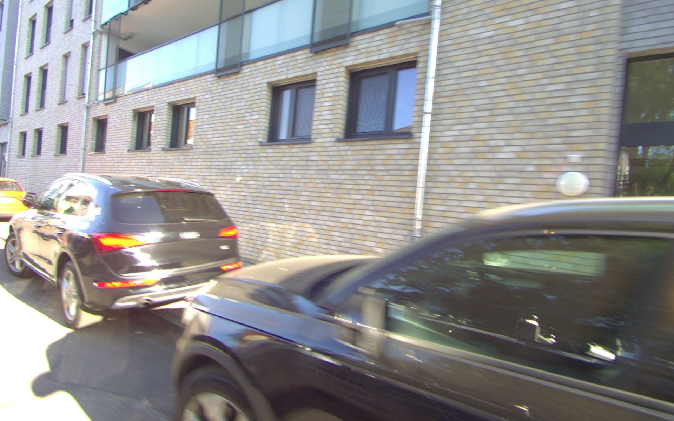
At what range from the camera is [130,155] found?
10.7 metres

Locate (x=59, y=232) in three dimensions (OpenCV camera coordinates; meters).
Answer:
(-3.11, 0.14, 3.86)

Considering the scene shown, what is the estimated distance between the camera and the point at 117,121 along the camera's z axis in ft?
37.4

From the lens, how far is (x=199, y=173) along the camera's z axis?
8.58 m

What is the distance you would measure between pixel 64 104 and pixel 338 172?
1461cm

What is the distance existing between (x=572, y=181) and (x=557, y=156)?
0.35m

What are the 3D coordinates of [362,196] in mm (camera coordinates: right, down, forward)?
(404, -380, 5809)

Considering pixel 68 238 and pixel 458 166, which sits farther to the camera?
pixel 458 166

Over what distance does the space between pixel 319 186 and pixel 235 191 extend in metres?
2.44

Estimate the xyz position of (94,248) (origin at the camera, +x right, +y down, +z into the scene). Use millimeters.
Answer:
(-2435, 274, 3451)

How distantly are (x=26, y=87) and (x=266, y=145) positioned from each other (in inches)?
769

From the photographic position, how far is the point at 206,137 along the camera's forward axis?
8.45m

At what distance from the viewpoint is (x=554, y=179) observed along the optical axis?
4.23 meters

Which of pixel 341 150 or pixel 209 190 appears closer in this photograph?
pixel 341 150

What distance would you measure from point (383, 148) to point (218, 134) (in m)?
4.48

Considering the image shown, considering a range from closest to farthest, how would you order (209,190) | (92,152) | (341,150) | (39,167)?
(341,150) → (209,190) → (92,152) → (39,167)

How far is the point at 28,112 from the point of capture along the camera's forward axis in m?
18.6

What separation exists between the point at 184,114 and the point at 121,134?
3.20 m

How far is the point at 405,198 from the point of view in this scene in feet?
17.5

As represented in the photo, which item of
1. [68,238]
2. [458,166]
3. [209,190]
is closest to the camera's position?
[68,238]

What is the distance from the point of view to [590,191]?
400 cm

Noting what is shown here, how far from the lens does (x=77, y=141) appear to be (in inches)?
529

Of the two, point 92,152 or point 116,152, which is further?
point 92,152
